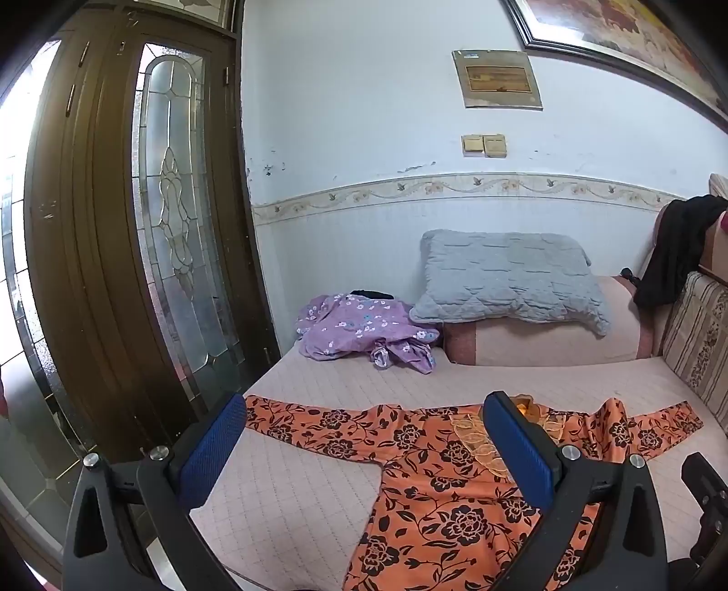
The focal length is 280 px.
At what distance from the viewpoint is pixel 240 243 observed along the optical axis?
1.148 m

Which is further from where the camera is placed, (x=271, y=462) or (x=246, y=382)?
(x=246, y=382)

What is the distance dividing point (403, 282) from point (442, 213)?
0.326 m

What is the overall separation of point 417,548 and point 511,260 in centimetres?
78.5

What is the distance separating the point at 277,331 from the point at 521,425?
1.373 m

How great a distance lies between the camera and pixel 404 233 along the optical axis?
3.542 ft

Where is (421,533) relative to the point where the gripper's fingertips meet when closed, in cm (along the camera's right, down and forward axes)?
(8.7, 29.5, 18.8)

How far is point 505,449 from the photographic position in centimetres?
8.6

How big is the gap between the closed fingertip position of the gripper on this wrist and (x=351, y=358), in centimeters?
76.6

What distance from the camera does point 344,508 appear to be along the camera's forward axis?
1.255ft

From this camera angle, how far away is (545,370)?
0.695m

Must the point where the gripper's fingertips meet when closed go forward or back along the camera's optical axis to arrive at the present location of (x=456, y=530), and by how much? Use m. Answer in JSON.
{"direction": "forward", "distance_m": 0.179}

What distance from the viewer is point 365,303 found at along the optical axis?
3.513 ft

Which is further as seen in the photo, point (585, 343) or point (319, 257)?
point (319, 257)

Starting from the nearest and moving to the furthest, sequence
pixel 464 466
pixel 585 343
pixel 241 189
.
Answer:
pixel 464 466 → pixel 585 343 → pixel 241 189

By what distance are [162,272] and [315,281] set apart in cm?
70.4

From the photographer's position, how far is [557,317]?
2.147ft

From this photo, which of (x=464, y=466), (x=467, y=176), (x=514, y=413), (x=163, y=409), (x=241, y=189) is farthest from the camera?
(x=241, y=189)

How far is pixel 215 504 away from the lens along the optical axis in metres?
0.372

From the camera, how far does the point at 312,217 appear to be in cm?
119.3

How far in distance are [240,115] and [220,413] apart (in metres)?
1.441

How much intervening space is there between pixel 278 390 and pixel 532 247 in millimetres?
904

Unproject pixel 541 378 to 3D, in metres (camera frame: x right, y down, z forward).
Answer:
(0.502, 0.185, 0.663)

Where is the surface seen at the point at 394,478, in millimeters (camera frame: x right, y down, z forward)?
(54, 289, 426)

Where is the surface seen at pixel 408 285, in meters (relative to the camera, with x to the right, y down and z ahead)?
(0.186, -0.114, 1.147)

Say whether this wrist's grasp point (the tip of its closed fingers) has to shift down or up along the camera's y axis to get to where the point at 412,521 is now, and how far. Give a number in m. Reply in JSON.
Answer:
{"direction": "down", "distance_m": 0.285}
